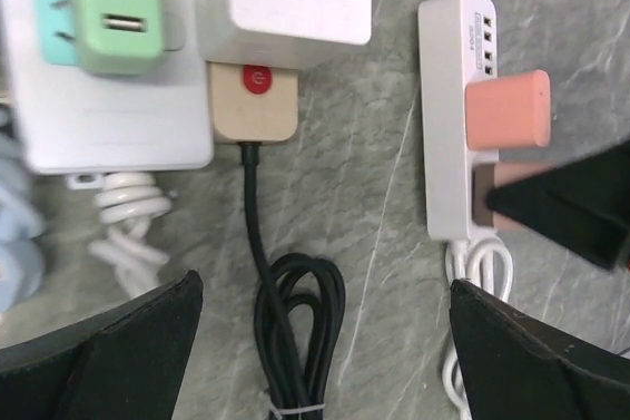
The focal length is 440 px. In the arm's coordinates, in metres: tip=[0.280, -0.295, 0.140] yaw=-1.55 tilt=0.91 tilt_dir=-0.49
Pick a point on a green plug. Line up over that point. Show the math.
Green plug: at (120, 21)
Going straight down, the gripper lands at: (219, 243)
Offset right in the image ≈ -0.055 m
Offset up in the image ≈ 0.090 m
Image right, in the arm's axes = (cos(yaw), sin(yaw)) = (cos(-1.55), sin(-1.55)) = (0.021, -1.000)
Image up, in the arm's axes = (-sin(yaw), cos(yaw)) = (1.000, 0.021)
Move = offset right × image right + offset up × image up = -0.055 × (0.021, -1.000) + 0.090 × (1.000, 0.021) = (0.089, 0.057) m
New position = tip + move = (0.280, -0.295) + (0.089, 0.057) = (0.369, -0.238) m
Distance to move = √(0.089² + 0.057²) = 0.106 m
Lined up before moving (within 0.02 m)? 0.106 ≥ 0.02, so no
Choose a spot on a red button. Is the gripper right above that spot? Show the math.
Red button: at (257, 78)
Going straight down, the gripper lands at: (219, 243)
Offset right in the image ≈ 0.011 m
Offset up in the image ≈ 0.088 m
Image right, in the arm's axes = (cos(yaw), sin(yaw)) = (cos(-1.55), sin(-1.55)) = (0.021, -1.000)
Image up, in the arm's axes = (-sin(yaw), cos(yaw)) = (1.000, 0.021)
Move = offset right × image right + offset up × image up = 0.011 × (0.021, -1.000) + 0.088 × (1.000, 0.021) = (0.088, -0.009) m
New position = tip + move = (0.280, -0.295) + (0.088, -0.009) = (0.368, -0.304) m
Distance to move = √(0.088² + (-0.009)²) = 0.088 m
Lined up (within 0.02 m)? 0.088 ≥ 0.02, so no
